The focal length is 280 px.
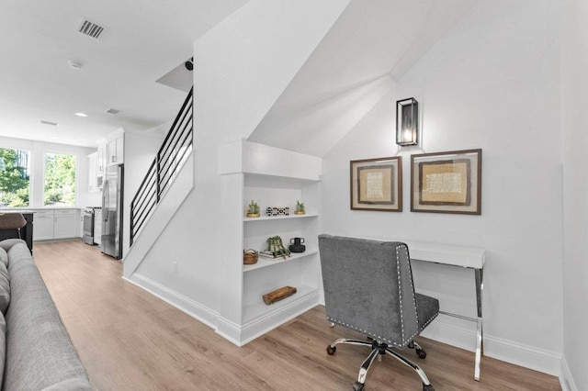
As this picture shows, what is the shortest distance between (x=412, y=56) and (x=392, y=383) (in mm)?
2555

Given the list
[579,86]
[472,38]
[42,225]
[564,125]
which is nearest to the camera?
[579,86]

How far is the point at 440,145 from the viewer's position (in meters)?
2.40

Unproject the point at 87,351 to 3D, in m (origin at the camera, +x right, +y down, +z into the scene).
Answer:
(-1.61, 1.21, 2.15)

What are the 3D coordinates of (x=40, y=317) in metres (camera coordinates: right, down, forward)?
(-0.84, 0.40, 0.92)

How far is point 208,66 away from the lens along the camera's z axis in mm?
2674

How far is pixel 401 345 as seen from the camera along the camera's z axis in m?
1.67

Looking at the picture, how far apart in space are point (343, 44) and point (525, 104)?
4.65 feet

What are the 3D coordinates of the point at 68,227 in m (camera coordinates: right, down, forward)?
(-5.89, 0.83, 7.23)

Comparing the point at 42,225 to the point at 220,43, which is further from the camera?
the point at 42,225

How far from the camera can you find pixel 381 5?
1735 mm

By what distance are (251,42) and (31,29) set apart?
7.02 ft

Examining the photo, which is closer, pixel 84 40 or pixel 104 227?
pixel 84 40

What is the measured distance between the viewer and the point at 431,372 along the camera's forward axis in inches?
77.2

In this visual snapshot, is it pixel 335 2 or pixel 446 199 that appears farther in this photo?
pixel 446 199

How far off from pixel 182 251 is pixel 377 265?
2216mm

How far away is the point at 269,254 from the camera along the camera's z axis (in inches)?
109

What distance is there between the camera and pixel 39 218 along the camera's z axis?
22.2 ft

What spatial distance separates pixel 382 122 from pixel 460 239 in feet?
4.15

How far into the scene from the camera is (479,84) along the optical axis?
222cm

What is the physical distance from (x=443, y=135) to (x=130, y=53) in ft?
10.7

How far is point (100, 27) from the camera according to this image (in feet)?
8.33

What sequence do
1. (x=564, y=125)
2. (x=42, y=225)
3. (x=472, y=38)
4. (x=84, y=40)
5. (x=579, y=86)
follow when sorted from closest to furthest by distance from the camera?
(x=579, y=86)
(x=564, y=125)
(x=472, y=38)
(x=84, y=40)
(x=42, y=225)
